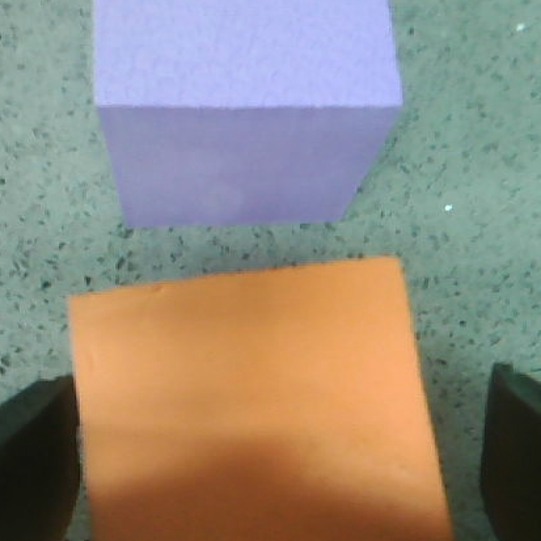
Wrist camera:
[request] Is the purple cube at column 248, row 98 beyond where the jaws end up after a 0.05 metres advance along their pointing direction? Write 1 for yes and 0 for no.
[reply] 0
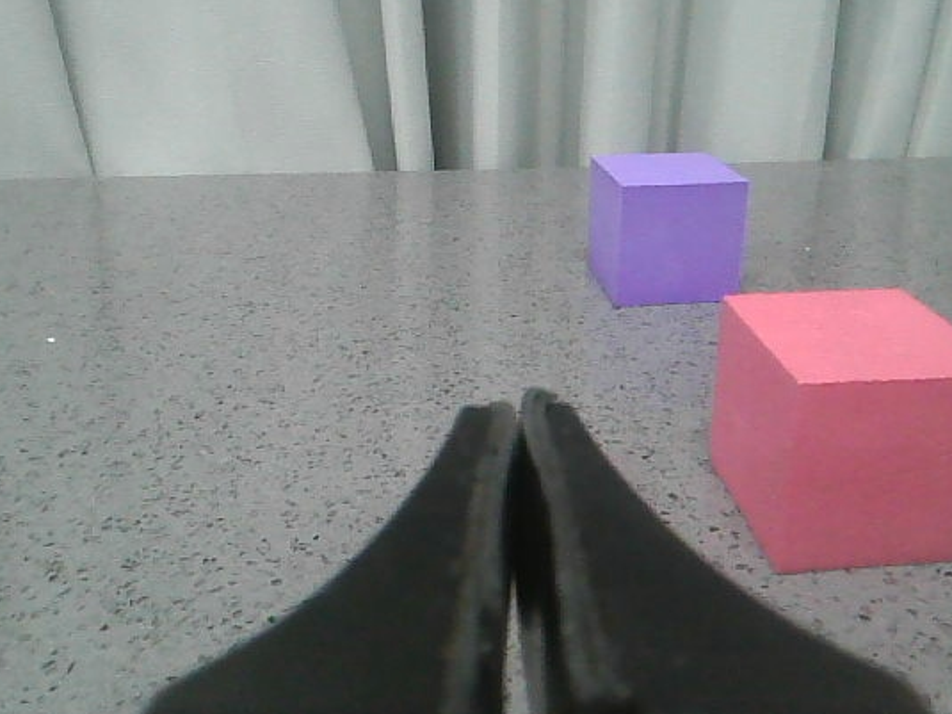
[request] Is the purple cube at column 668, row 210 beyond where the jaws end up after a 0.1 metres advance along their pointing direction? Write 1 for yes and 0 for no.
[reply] 1
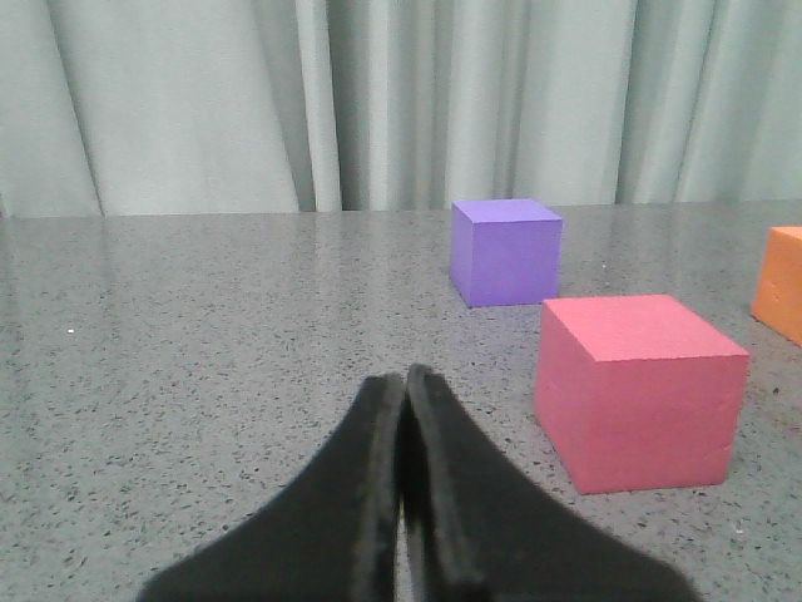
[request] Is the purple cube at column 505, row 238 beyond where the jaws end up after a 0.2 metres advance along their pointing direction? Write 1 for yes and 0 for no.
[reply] 1
